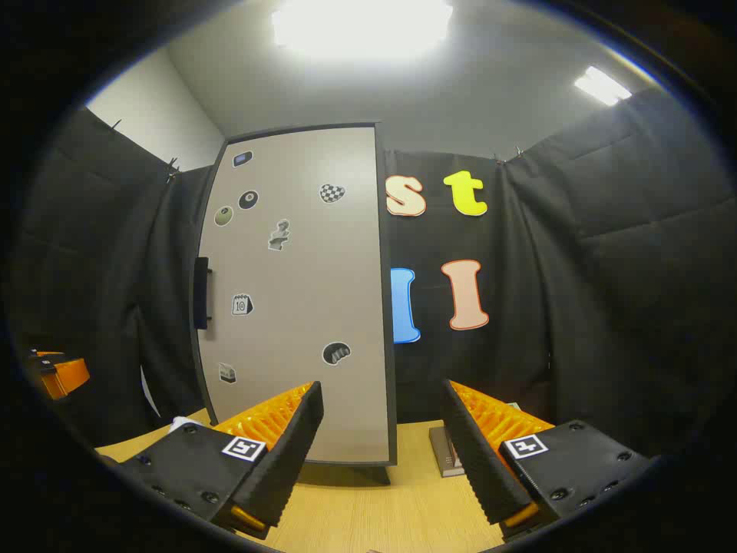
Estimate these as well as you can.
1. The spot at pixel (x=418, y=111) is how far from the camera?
168.4 centimetres
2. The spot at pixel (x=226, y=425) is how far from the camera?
8.0 centimetres
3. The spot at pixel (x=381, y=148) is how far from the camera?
43.7 centimetres
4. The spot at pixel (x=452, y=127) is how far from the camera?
177.6 centimetres
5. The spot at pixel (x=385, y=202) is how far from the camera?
41.7 centimetres
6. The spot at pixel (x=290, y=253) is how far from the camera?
40.9 centimetres
